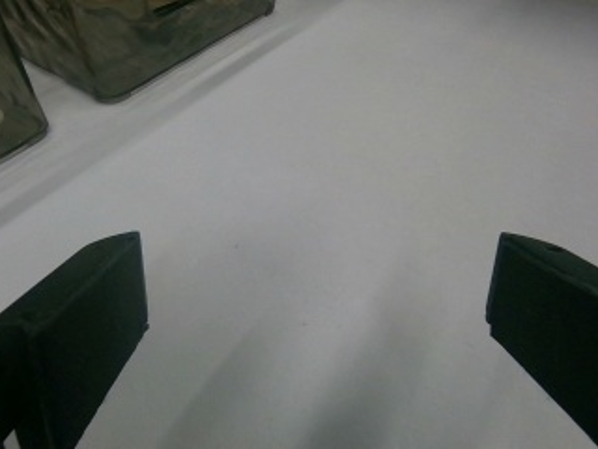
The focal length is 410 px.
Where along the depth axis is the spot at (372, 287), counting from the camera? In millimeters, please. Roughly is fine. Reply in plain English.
The picture puts the spot at (372, 287) at a depth of 153mm.
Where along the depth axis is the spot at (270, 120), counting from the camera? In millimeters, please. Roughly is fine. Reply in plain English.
The picture puts the spot at (270, 120) at a depth of 207mm.
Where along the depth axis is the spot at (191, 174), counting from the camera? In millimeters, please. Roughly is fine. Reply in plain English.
The picture puts the spot at (191, 174) at a depth of 178mm.
